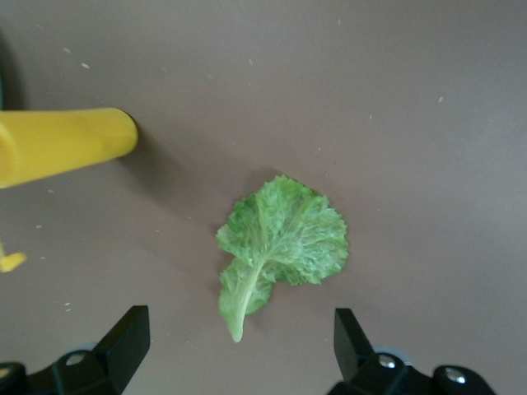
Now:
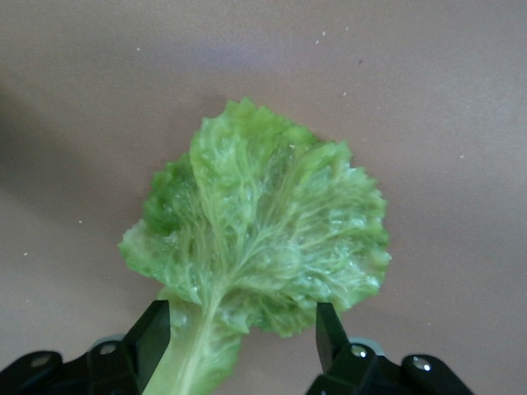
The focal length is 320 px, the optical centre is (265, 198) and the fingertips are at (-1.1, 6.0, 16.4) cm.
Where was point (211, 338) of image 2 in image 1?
[257, 284]
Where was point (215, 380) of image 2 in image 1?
[259, 305]
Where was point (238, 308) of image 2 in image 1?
[271, 270]
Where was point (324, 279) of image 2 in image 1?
[313, 261]
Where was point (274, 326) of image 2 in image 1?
[288, 279]
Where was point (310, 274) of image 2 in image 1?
[307, 258]
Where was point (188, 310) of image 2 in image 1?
[246, 269]
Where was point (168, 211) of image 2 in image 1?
[240, 221]
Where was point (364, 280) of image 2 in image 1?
[333, 264]
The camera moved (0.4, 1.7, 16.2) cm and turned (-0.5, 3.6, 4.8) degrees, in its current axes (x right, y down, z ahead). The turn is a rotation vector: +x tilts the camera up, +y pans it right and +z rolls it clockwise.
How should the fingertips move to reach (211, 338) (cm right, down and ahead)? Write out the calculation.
Same point in image 1: (257, 284)
Lens distortion: small
Without the rotation = (257, 284) rotated by (0.5, -3.6, -4.8) degrees = (244, 282)
Disparity in y = 282 - 338 = -56 px
Pixels from centre = 282 - 198 = 84 px
Depth = (focal length * move down - pixels from centre * move ahead) / disparity = (320 * 1.7 - 84 * 16.2) / (-56) = (544 - 1360.8) / (-56) = -816.8 / (-56) = 14.6 cm
Right of the camera = (x - centre x) * depth / focal length = (211 - 265) * 14.6 / 320 = -2.5 cm
Down from the camera = (y - centre y) * depth / focal length = (338 - 198) * 14.6 / 320 = 6.4 cm
Offset = (right, down, depth) - fingertips = (-2.5, 6.4, 14.6) - (-1.1, 6.0, 16.4) = (-1.4, 0.4, -1.8) cm
Is that point where the fingertips would close? yes
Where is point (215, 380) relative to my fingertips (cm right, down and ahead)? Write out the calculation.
Same point in image 1: (259, 305)
Lens distortion: small
Without the rotation = (259, 305) rotated by (0.5, -3.6, -4.8) degrees = (248, 303)
Disparity in y = 303 - 380 = -77 px
Pixels from centre = 303 - 198 = 105 px
Depth = (focal length * move down - pixels from centre * move ahead) / disparity = (320 * 1.7 - 105 * 16.2) / (-77) = (544 - 1701) / (-77) = -1157 / (-77) = 15.0 cm
Right of the camera = (x - centre x) * depth / focal length = (215 - 265) * 15.0 / 320 = -2.3 cm
Down from the camera = (y - centre y) * depth / focal length = (380 - 198) * 15.0 / 320 = 8.5 cm
Offset = (right, down, depth) - fingertips = (-2.3, 8.5, 15.0) - (-1.1, 6.0, 16.4) = (-1.2, 2.5, -1.4) cm
Is that point where the fingertips would close? no
